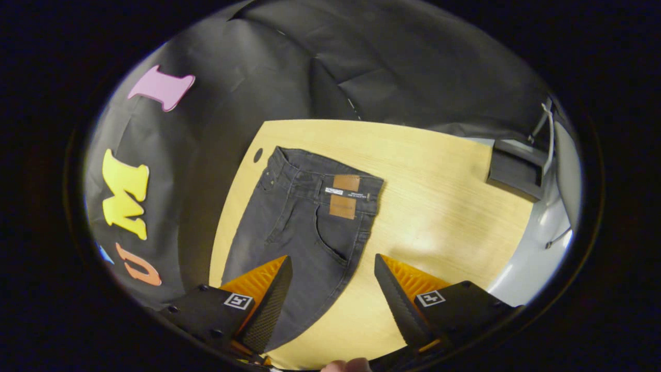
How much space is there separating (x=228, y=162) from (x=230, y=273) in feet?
1.46

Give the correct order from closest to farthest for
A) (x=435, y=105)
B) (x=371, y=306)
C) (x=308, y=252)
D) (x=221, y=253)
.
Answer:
(x=371, y=306) → (x=308, y=252) → (x=221, y=253) → (x=435, y=105)

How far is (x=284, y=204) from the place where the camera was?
310mm

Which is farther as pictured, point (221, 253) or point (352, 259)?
point (221, 253)

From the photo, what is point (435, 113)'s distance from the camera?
2.324 feet

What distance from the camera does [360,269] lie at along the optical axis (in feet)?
0.63

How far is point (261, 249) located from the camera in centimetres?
31.6

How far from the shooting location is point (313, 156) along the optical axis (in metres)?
0.30

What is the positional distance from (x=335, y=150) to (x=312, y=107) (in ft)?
1.55

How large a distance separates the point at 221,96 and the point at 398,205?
65.3cm

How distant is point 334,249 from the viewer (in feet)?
0.72

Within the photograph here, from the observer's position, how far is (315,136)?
33.8 centimetres

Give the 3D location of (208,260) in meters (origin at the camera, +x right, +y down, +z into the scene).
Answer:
(-0.585, 0.397, 0.558)

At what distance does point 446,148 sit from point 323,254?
24.0cm

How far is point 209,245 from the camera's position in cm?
55.5

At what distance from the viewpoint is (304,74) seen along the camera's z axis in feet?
1.75

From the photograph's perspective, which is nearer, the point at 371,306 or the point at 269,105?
the point at 371,306

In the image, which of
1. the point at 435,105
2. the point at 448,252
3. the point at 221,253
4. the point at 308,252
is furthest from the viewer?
the point at 435,105

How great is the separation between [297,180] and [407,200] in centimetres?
19.4

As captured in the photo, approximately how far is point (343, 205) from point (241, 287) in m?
0.18

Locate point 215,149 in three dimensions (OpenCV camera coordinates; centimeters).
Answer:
(-41.3, -15.4, 48.4)

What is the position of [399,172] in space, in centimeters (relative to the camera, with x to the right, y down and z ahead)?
(9.2, -2.1, 20.7)

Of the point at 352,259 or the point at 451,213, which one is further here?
the point at 352,259
